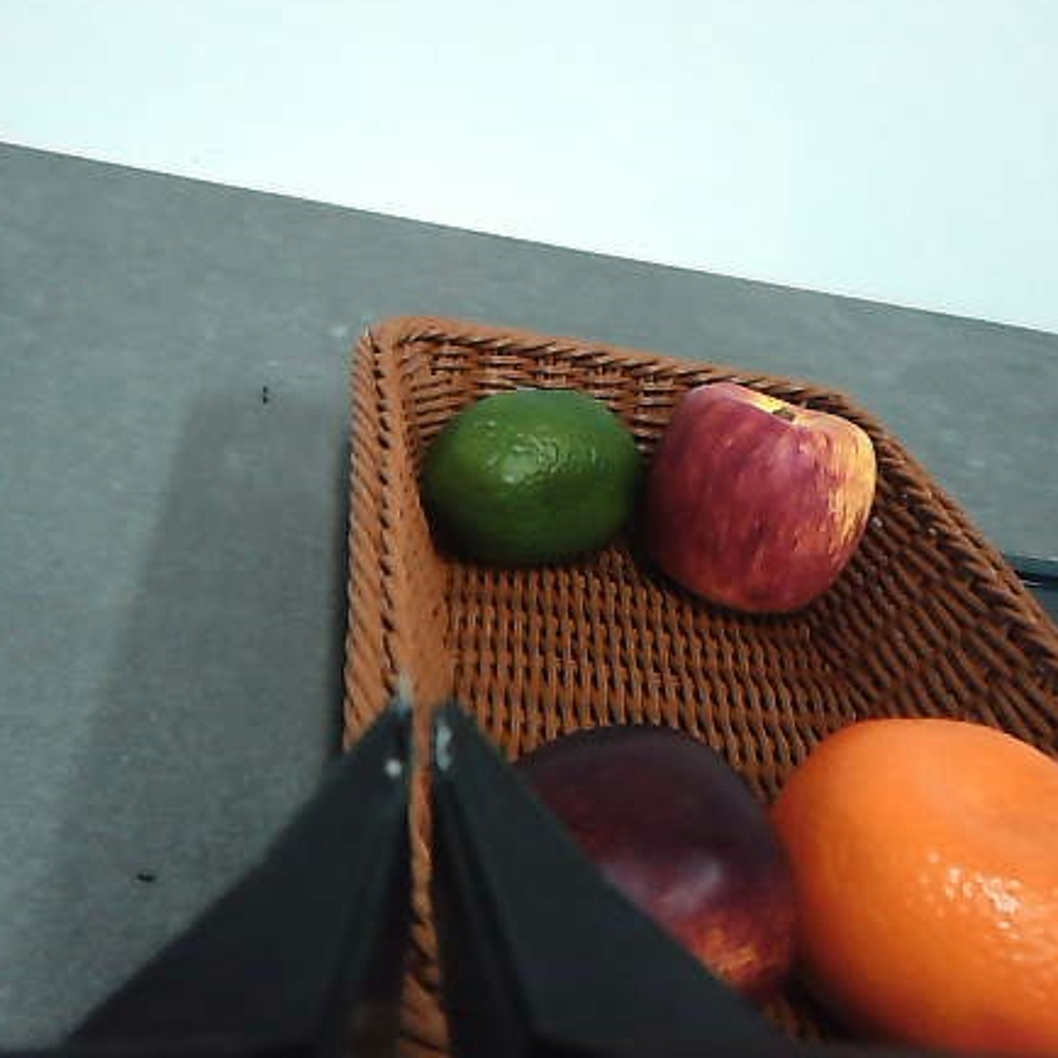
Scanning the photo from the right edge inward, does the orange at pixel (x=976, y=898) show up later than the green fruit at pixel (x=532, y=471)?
no
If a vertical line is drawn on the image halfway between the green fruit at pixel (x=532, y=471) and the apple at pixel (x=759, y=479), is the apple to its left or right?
right
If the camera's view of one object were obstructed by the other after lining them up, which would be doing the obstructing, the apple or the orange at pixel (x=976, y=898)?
the orange
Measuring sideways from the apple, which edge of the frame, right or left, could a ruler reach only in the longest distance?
left
